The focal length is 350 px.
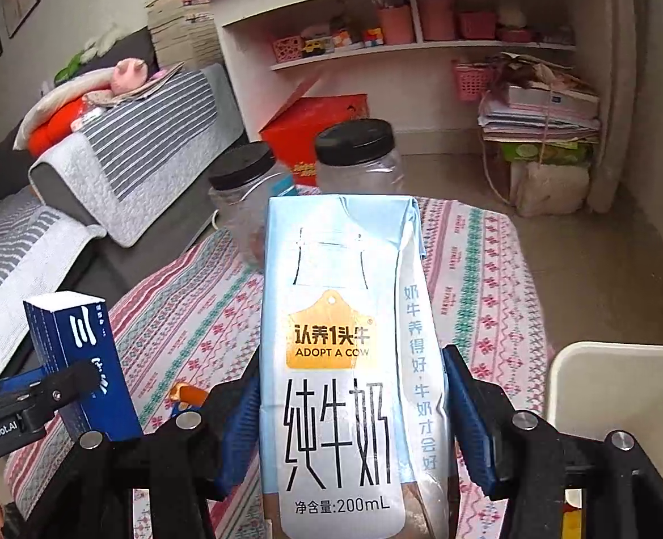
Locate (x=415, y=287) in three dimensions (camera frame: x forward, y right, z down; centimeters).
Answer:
(10.6, 2.6, 0.6)

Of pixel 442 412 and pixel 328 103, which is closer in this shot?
pixel 442 412

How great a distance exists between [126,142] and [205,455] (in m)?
0.94

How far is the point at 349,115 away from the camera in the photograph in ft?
3.12

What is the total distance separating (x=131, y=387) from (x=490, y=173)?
1.02m

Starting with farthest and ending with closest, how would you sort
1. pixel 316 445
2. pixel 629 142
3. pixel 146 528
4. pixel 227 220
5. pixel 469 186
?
pixel 469 186
pixel 629 142
pixel 227 220
pixel 146 528
pixel 316 445

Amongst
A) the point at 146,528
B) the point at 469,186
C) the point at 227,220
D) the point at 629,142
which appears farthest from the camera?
the point at 469,186

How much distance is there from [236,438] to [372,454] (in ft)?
0.12

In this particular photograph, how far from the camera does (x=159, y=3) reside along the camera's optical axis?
81.7 centimetres

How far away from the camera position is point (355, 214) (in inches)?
4.48

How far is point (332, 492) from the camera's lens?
0.257 feet

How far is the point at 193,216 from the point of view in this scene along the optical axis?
1.06m

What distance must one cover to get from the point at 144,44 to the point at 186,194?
0.63m

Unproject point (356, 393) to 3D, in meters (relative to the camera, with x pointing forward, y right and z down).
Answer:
(0.092, 0.006, 0.034)

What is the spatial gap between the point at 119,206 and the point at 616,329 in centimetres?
118.1

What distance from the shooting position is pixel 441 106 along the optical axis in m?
1.12

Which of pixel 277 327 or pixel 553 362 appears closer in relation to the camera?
pixel 277 327

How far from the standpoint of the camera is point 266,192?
42.6 cm

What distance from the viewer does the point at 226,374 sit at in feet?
1.23

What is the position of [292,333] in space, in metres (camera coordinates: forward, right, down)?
(0.099, -0.011, 0.018)

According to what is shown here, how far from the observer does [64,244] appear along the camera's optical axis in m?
0.60

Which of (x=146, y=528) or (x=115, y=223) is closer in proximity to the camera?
(x=146, y=528)

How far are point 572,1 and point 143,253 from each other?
1423 millimetres
